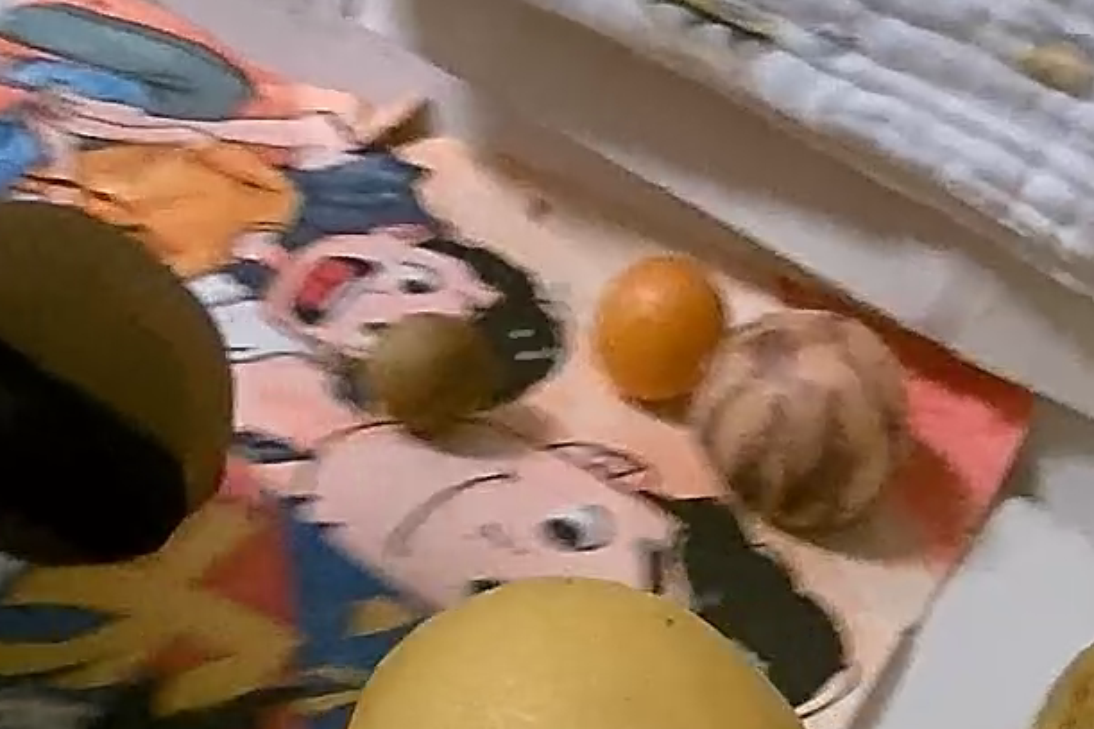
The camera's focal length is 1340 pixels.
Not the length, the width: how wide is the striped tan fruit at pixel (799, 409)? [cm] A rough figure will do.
5
